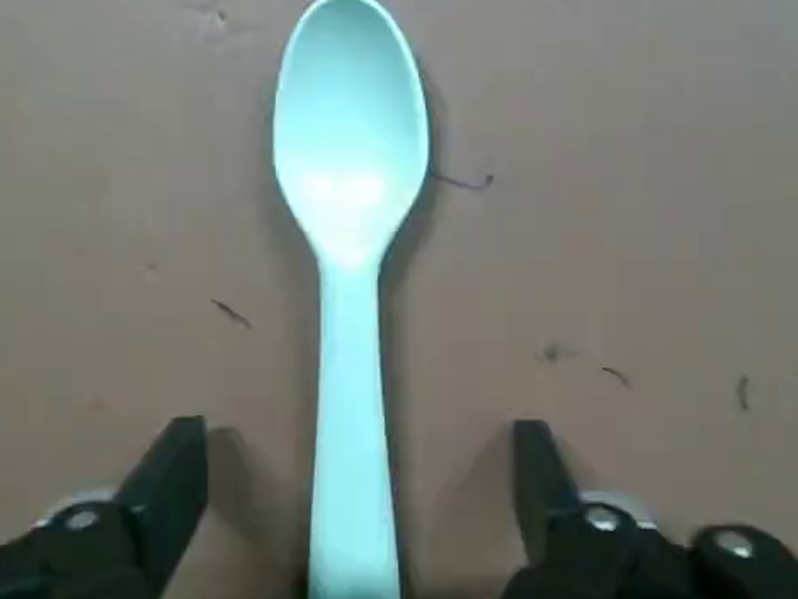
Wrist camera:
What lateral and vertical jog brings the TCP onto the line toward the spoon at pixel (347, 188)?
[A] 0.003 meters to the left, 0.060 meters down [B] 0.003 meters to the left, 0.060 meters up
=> [B]
